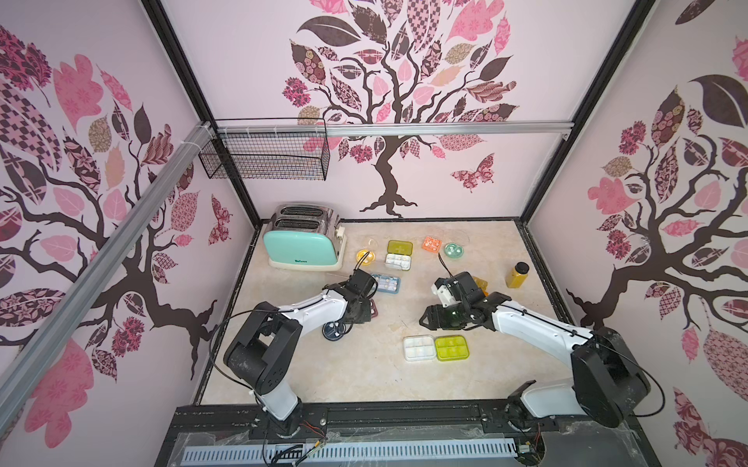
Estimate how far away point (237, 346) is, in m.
0.48
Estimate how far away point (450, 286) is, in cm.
72.4
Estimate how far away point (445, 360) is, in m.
0.85
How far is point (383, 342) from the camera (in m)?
0.90
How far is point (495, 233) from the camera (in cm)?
120.0
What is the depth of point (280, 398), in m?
0.58
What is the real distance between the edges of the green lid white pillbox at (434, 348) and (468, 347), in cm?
10.5
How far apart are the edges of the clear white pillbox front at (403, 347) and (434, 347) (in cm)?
9.8
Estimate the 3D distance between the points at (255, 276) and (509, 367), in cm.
91.8
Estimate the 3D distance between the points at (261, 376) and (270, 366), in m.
0.02
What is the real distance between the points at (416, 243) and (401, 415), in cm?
61.4
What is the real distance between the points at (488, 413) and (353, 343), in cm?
41.8
